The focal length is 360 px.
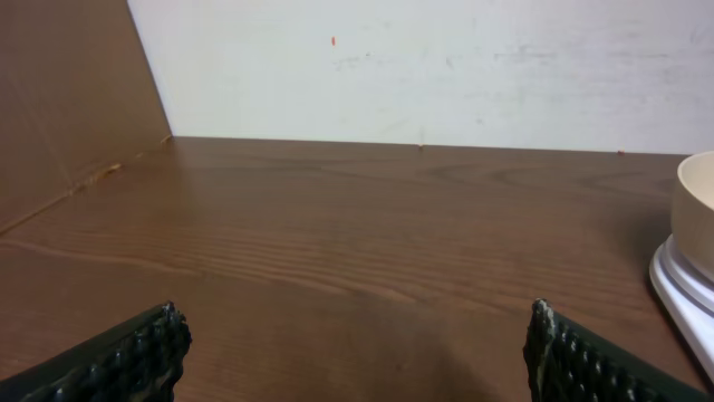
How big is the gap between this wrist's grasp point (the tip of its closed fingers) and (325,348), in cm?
20.1

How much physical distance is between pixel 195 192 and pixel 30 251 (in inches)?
7.29

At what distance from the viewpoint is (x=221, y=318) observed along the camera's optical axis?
12.09 inches

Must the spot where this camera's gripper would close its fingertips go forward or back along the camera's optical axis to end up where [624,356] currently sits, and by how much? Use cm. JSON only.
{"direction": "back", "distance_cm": 2.6}

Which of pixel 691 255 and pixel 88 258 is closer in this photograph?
pixel 691 255

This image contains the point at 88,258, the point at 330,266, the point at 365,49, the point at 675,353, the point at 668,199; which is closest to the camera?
the point at 675,353

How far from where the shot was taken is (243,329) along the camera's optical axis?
29.6 cm

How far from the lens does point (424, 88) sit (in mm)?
563

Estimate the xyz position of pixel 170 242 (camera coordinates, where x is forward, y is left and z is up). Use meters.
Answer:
(0.403, 0.213, -0.047)

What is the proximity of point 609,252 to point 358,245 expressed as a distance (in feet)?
0.820

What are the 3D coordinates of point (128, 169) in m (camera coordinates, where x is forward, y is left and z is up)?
(0.577, 0.372, 0.051)

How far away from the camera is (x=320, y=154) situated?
59.1 cm

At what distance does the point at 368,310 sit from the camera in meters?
0.308

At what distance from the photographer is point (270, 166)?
56.1cm

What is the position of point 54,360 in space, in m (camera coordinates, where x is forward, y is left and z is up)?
(0.063, 0.054, -0.028)

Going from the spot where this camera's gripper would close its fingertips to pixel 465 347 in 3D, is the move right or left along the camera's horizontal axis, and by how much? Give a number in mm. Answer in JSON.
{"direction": "right", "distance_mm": 80}

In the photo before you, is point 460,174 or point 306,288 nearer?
point 306,288

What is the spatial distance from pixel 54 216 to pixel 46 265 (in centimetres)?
11.9

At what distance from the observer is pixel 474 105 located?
0.560 m

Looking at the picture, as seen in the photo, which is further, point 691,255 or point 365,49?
point 365,49

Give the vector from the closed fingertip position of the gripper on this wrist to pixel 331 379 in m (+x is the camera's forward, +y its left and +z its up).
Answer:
(0.160, 0.020, -0.092)

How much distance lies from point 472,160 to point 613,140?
21.4 centimetres

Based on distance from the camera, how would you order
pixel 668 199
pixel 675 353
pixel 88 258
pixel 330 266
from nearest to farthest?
pixel 675 353 < pixel 330 266 < pixel 88 258 < pixel 668 199

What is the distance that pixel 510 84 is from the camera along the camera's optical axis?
20.95 inches

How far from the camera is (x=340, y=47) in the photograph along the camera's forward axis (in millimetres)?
559

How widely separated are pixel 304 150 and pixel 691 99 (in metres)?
0.565

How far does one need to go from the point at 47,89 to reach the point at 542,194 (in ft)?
2.200
